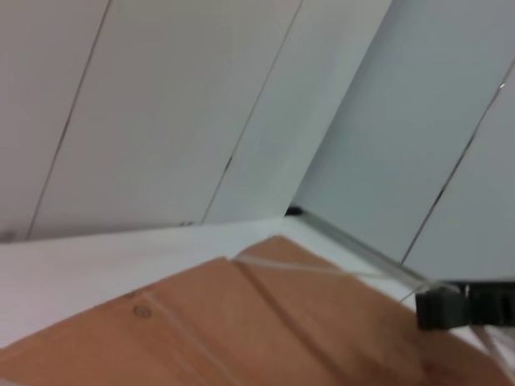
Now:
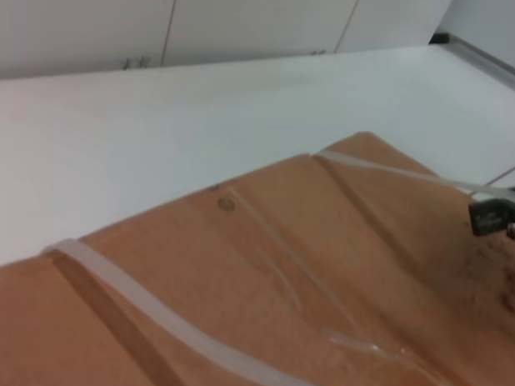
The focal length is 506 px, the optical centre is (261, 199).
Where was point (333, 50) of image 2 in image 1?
[200, 221]
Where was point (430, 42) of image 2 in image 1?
[286, 214]
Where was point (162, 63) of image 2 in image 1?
[28, 237]
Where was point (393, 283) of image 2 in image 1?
out of view
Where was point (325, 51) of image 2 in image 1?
[193, 222]
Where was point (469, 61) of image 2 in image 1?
[319, 230]
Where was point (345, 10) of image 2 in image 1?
[210, 189]
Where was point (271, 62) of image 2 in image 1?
[140, 233]
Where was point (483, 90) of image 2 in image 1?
[331, 257]
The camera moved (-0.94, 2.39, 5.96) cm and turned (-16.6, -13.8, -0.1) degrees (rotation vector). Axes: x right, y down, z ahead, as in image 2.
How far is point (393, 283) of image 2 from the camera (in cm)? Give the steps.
Same point in image 1: out of view, so can't triangulate
Estimated depth: about 48.4 cm
